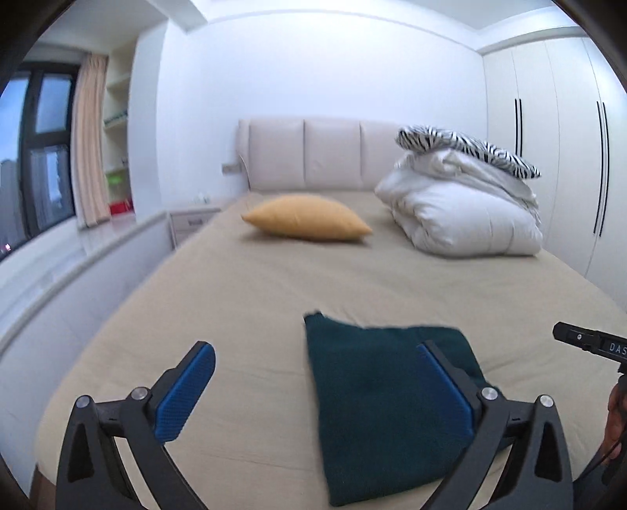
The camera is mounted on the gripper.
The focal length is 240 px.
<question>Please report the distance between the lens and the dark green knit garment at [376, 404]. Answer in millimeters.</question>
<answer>234 mm.</answer>
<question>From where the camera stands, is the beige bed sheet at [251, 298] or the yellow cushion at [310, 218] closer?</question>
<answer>The beige bed sheet.</answer>
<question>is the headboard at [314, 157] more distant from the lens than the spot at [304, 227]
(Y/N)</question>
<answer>Y.</answer>
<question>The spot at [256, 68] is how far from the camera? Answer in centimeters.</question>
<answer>139.5 cm.</answer>
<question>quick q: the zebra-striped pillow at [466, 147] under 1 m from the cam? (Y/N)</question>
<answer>Y.</answer>
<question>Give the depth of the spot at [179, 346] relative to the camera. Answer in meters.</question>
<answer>0.336 m.</answer>
